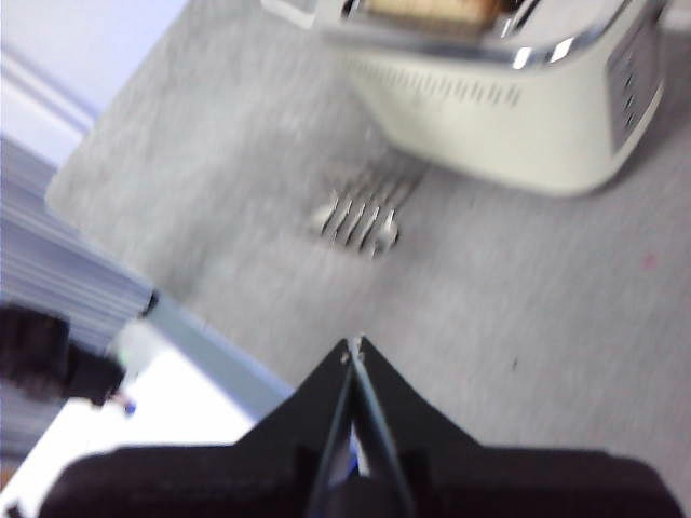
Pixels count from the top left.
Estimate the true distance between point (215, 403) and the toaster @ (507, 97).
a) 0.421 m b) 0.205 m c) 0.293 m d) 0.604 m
a
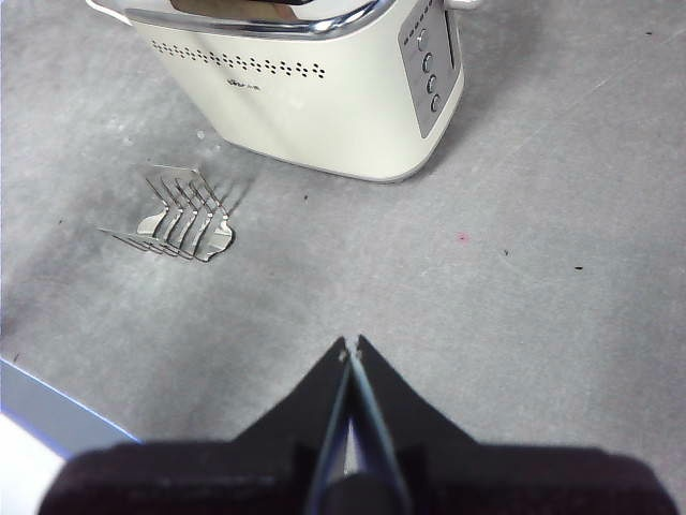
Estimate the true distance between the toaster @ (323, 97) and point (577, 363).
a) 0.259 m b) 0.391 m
a
